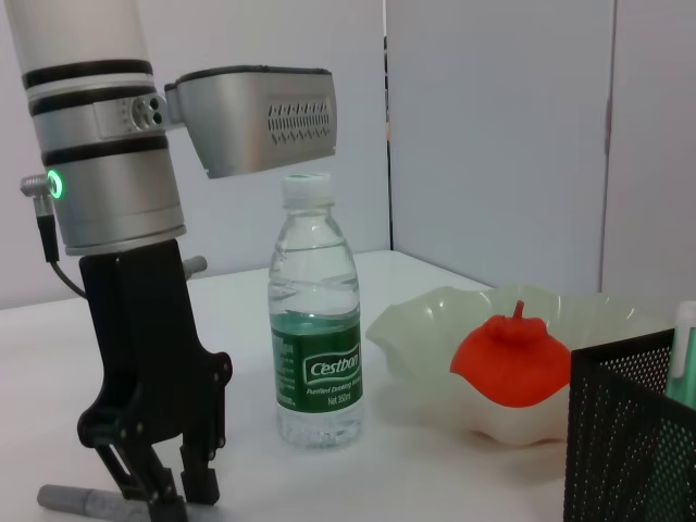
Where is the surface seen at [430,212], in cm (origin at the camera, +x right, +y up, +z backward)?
(9.8, 6.6, -86.4)

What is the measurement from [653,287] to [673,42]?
0.20m

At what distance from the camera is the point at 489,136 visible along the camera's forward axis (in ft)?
2.38

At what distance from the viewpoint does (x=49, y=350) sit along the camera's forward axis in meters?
0.63

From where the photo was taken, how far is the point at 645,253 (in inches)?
22.15

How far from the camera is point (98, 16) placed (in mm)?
275

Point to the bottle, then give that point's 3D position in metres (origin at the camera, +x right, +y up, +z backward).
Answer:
(315,338), at (-0.024, -0.048, -0.410)

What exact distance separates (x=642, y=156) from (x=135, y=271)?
0.43m

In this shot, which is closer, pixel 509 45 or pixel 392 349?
pixel 392 349

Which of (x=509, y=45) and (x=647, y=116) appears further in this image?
(x=509, y=45)

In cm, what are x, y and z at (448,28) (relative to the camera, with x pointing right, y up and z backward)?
(10.7, 26.9, -76.3)

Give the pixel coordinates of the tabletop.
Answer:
(65,451)

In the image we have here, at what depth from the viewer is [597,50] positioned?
57.4cm

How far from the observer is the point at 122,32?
0.929ft

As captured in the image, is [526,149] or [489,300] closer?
[489,300]

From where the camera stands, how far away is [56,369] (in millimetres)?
584

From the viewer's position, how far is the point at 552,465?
0.41 metres

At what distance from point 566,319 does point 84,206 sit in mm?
398

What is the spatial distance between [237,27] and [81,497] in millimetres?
598
